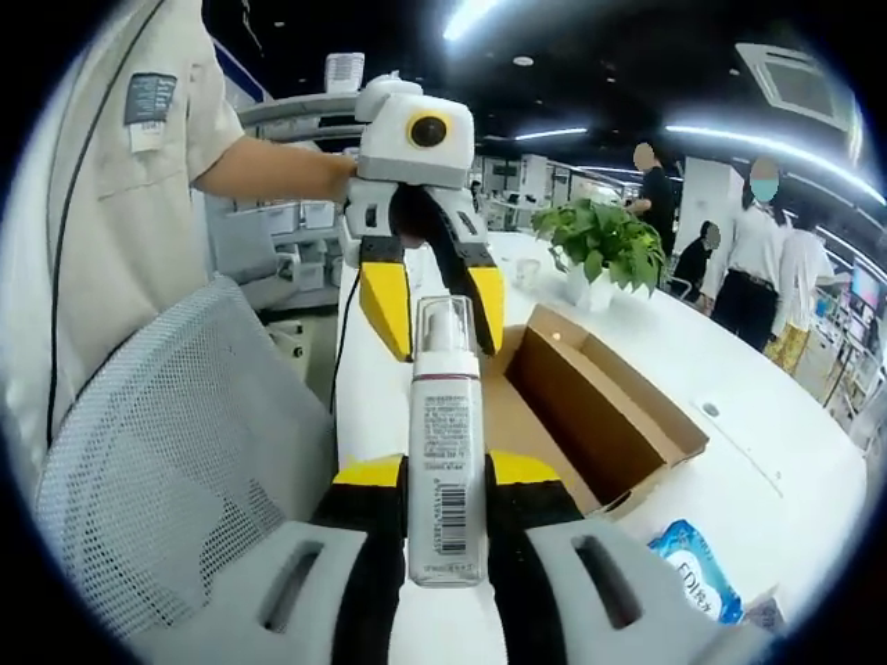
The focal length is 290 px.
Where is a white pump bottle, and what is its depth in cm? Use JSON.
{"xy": [446, 457], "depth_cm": 9.9}
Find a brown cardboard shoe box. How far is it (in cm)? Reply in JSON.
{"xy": [596, 402], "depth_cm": 29.1}
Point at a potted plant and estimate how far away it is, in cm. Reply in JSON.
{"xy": [603, 244], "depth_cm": 60.8}
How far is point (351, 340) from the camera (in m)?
0.544
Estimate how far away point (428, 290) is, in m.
0.803
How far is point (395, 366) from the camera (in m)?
0.477
